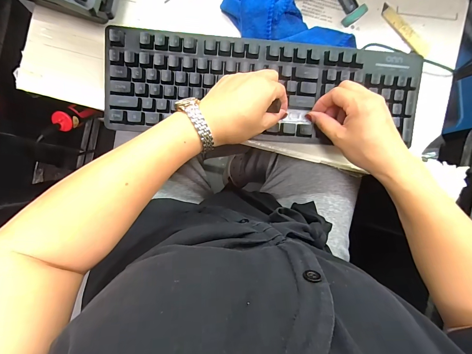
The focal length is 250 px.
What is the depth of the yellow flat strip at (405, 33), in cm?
39.1
